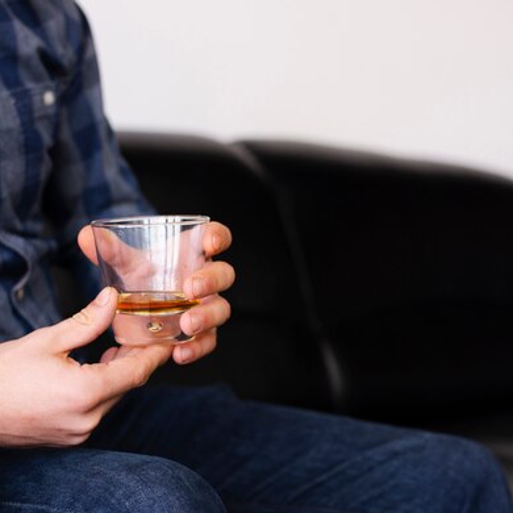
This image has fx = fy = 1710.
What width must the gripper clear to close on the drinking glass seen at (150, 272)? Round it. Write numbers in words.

nine centimetres

